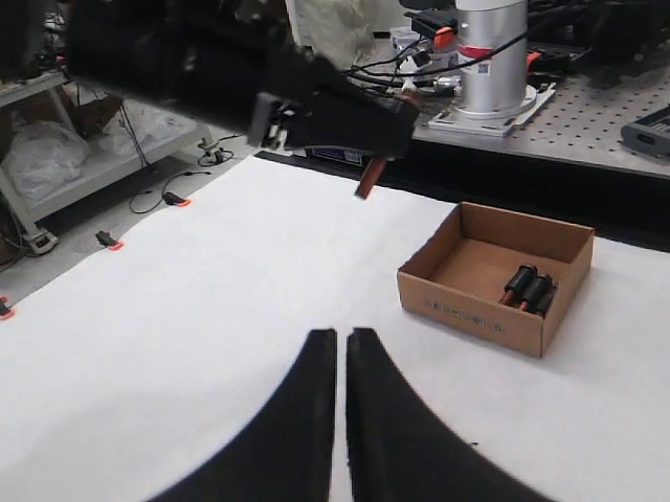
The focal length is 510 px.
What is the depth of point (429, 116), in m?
0.807
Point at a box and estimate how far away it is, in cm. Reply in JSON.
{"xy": [489, 258], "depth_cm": 58.2}
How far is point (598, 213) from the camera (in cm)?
63.9
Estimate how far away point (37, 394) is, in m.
0.550
